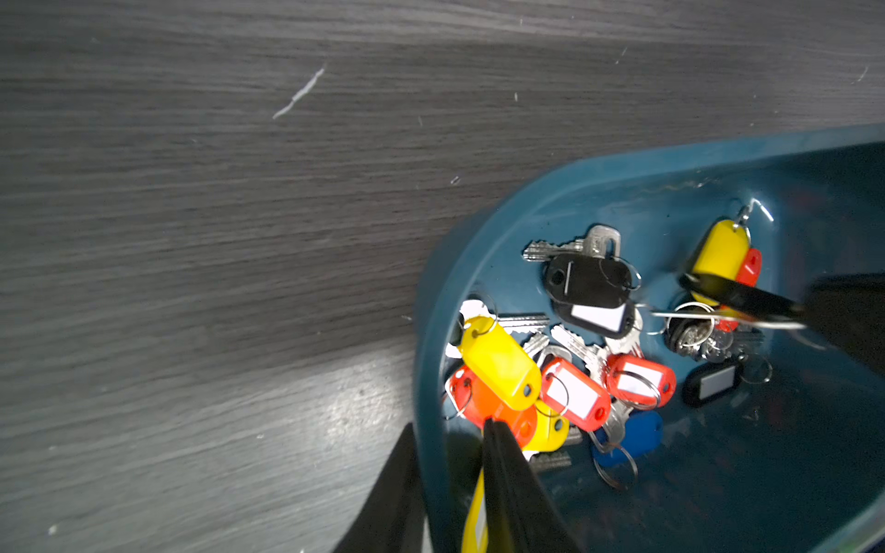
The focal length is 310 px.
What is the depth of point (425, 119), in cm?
11.8
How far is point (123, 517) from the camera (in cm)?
10.5
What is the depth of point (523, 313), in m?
0.131
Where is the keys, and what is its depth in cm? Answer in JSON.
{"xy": [575, 383], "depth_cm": 13.5}
